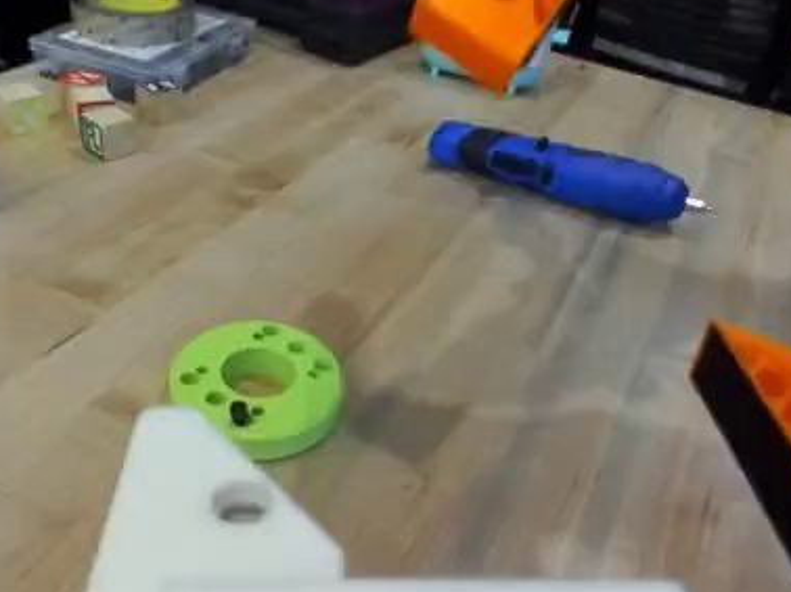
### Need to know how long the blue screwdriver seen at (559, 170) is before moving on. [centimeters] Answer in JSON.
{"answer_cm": 22.8}

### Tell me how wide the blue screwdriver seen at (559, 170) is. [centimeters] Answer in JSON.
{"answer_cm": 4.4}

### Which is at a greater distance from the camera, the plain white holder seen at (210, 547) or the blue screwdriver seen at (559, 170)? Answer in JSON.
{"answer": "blue screwdriver"}

